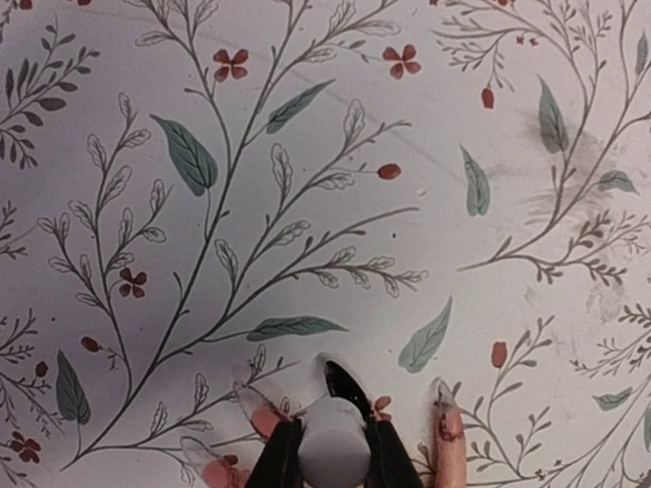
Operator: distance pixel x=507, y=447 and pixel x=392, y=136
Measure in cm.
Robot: 14.2
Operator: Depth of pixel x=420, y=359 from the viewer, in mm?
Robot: 147
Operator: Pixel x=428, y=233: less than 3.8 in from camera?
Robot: no
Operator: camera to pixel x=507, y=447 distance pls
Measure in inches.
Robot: 6.1
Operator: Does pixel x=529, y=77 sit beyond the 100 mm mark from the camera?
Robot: yes
